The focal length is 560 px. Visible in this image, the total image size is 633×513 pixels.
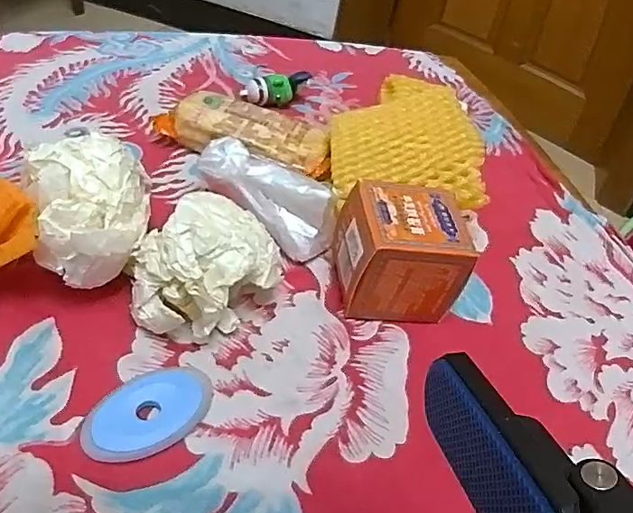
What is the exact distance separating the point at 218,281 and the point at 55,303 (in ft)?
0.24

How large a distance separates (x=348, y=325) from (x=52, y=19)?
6.108 feet

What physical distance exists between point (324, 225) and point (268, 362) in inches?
2.85

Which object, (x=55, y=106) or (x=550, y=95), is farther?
(x=550, y=95)

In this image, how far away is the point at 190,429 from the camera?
0.631ft

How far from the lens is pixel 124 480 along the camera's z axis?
0.17 m

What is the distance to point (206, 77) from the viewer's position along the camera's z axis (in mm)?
382

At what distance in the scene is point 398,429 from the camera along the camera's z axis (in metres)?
0.21

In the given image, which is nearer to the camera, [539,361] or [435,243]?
[435,243]

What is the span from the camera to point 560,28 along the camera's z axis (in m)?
1.44

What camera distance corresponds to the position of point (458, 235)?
234 mm

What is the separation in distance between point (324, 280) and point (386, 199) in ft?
0.16

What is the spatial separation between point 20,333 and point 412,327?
170 millimetres

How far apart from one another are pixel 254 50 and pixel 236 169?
210 mm

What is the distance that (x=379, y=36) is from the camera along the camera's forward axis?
163.0cm

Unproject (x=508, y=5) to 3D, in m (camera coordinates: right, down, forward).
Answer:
(0.607, -0.714, 1.480)

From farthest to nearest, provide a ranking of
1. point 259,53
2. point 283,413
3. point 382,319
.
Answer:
1. point 259,53
2. point 382,319
3. point 283,413

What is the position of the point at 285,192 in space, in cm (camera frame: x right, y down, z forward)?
(-1.4, -3.0, 26.0)

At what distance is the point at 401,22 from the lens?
1.67m

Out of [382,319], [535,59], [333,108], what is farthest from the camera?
[535,59]

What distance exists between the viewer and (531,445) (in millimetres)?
86

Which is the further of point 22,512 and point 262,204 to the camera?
point 262,204

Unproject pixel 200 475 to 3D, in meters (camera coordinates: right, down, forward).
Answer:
(-0.037, 0.077, 0.182)
